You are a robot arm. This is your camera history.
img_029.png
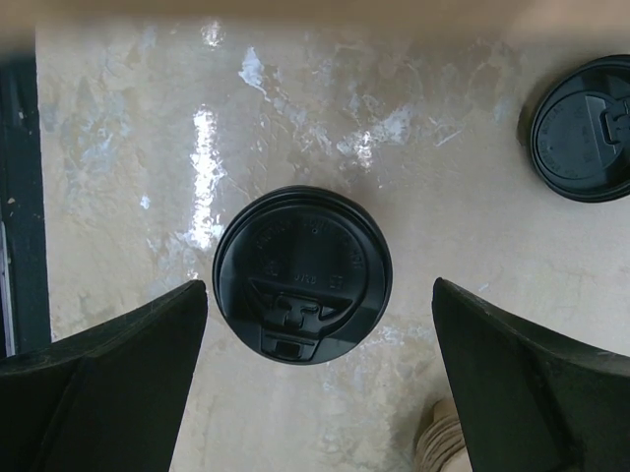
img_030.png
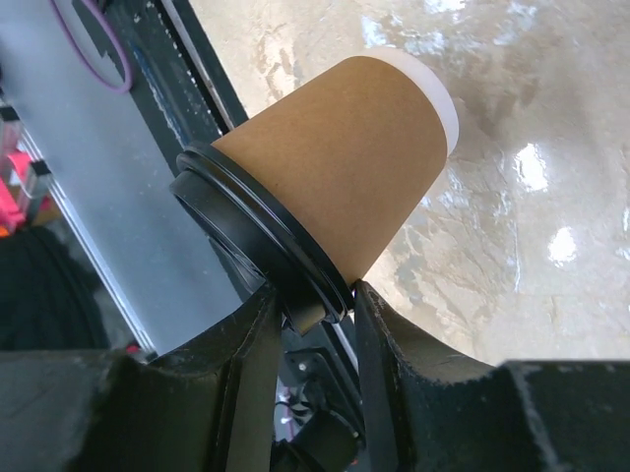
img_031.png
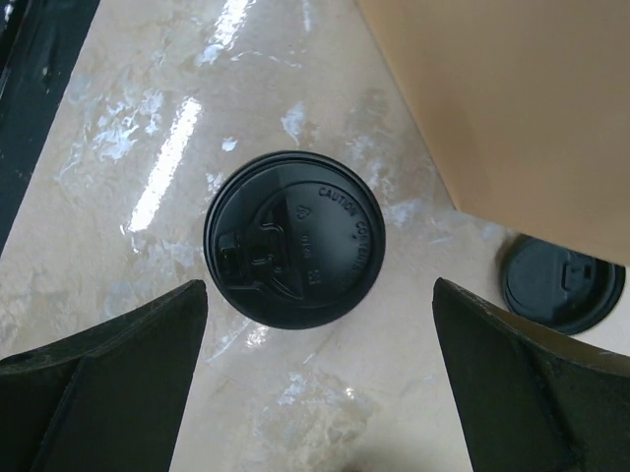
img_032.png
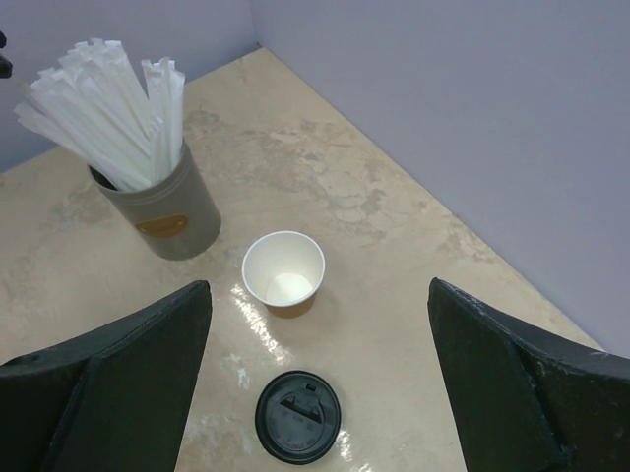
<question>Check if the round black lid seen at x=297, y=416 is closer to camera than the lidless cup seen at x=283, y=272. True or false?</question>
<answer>True.</answer>
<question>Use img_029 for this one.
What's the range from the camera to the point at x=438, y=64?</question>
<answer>25.6 cm, roughly.</answer>
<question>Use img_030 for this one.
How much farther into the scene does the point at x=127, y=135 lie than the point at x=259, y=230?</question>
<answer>The point at x=127, y=135 is 35.6 cm farther back.</answer>
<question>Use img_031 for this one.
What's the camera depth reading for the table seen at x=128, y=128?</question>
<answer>Close to 25.7 cm.</answer>
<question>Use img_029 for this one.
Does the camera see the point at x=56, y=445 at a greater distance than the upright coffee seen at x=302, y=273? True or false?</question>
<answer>False.</answer>
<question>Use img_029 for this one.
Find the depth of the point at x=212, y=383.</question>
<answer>Its depth is about 30.5 cm.</answer>
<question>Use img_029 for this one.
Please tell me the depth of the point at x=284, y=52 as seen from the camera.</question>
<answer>I'd say 25.2 cm.</answer>
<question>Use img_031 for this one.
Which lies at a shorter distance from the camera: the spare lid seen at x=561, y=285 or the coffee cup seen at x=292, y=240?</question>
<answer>The coffee cup is nearer.</answer>
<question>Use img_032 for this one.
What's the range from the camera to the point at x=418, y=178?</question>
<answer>Roughly 57.0 cm.</answer>
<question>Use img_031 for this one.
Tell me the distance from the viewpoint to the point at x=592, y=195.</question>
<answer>Roughly 14.8 cm from the viewpoint.</answer>
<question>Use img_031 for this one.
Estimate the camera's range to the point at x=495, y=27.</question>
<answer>Close to 14.8 cm.</answer>
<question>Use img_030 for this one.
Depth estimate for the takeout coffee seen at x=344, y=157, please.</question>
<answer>About 13.9 cm.</answer>
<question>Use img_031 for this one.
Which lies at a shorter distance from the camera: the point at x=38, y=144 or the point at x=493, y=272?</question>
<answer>I'd say the point at x=38, y=144.</answer>
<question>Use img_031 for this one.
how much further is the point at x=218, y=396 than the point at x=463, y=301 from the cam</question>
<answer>Looks like 17.9 cm.</answer>
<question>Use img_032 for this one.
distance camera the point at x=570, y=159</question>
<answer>36.4 cm, roughly.</answer>
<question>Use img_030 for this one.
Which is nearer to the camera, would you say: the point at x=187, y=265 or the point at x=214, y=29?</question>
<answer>I'd say the point at x=214, y=29.</answer>
